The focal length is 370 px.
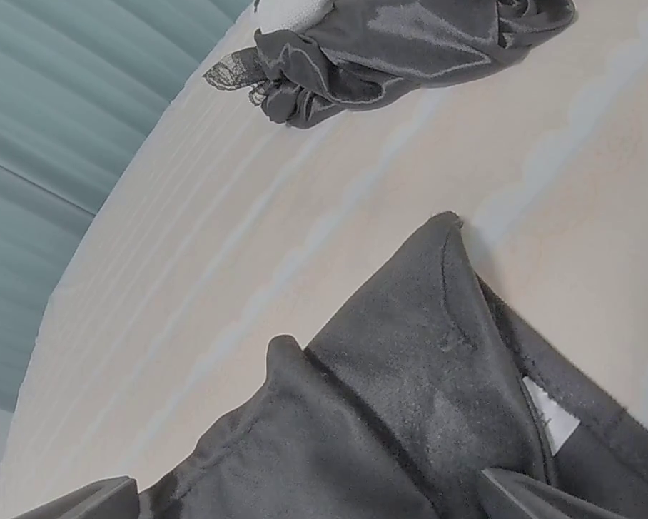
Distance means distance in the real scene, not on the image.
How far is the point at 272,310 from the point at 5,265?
1.89m

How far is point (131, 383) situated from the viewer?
28.1 centimetres

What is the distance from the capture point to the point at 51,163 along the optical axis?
1.28 m

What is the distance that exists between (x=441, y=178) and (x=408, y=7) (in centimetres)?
9.5

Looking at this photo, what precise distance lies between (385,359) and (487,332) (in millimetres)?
33

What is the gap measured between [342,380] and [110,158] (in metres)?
1.60

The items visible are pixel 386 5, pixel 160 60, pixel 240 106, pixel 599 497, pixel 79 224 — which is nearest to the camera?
pixel 599 497

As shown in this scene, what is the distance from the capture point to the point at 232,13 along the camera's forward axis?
1.26 meters

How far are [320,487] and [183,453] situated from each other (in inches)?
4.83

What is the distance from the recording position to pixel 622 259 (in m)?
0.09

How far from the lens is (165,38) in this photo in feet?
4.00

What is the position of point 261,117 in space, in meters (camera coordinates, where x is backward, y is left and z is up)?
(-0.349, 0.059, 0.139)

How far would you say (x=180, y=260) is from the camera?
321 mm

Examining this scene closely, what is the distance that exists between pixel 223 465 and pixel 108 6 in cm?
156.2

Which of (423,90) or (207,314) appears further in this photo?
(207,314)

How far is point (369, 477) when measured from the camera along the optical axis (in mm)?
94

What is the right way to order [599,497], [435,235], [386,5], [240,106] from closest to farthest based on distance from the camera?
[599,497] → [435,235] → [386,5] → [240,106]

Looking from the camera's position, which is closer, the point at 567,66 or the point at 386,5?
the point at 567,66

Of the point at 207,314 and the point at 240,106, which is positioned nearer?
the point at 207,314

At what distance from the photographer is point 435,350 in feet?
0.34

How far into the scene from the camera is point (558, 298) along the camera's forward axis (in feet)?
0.33

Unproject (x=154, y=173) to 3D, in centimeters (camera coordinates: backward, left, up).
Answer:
(-63.9, 31.0, 16.3)

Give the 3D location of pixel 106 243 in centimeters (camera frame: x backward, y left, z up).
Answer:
(-70.5, 45.6, 4.0)
